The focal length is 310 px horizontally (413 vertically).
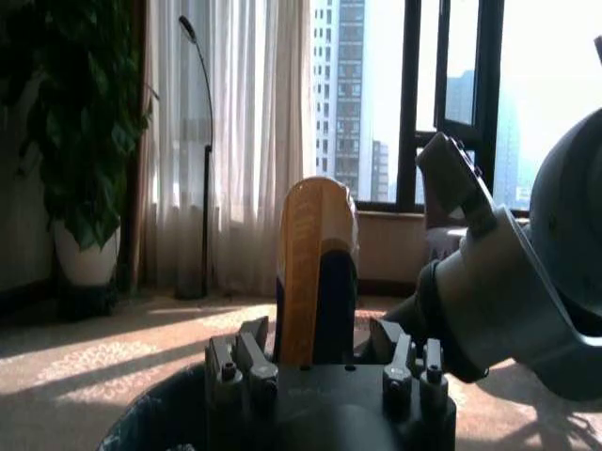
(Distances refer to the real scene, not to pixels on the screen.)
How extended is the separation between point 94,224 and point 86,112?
1.431 feet

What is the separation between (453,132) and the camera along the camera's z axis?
2.36 m

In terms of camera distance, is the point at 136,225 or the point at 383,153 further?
the point at 383,153

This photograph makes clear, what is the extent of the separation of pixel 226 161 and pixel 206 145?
194 mm

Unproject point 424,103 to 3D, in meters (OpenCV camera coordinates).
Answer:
(0.945, -0.741, 2.408)

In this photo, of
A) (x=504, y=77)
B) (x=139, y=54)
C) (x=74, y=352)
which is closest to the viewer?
(x=74, y=352)

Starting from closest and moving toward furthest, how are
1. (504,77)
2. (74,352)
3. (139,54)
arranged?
(74,352), (139,54), (504,77)

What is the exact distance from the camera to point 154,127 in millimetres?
2282

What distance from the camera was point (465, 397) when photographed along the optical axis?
1.15 meters

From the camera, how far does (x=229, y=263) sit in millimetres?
2338

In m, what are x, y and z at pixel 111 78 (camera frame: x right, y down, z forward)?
(-1.067, -0.621, 1.673)

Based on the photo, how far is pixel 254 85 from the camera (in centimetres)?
231.8

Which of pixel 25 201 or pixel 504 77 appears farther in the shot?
pixel 504 77

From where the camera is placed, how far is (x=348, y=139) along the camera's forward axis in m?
2.47

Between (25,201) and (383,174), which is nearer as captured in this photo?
(25,201)

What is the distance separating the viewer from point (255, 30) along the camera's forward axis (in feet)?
7.55

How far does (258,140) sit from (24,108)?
1.39 m

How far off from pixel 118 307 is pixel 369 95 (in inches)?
82.90

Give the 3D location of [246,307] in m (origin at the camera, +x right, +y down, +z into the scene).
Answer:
(-0.378, 0.385, 1.985)

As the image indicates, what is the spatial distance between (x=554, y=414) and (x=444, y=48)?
201.3 cm

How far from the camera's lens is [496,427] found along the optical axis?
1.00m

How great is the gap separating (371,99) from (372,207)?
0.65 metres

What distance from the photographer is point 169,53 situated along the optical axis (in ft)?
7.60
